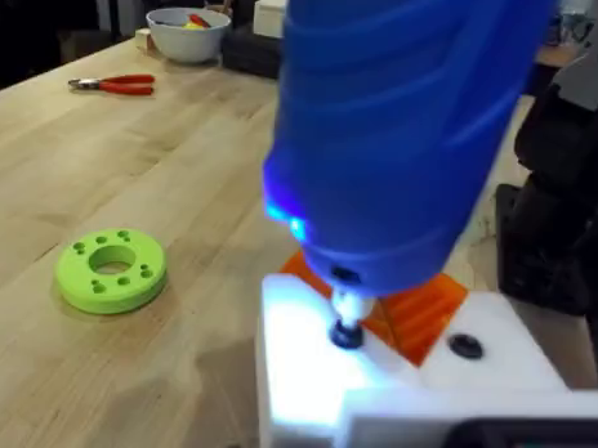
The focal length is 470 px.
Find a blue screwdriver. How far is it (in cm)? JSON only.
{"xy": [397, 126], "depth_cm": 9.7}
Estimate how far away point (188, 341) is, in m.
0.350
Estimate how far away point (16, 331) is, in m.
0.347
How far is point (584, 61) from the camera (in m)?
0.359
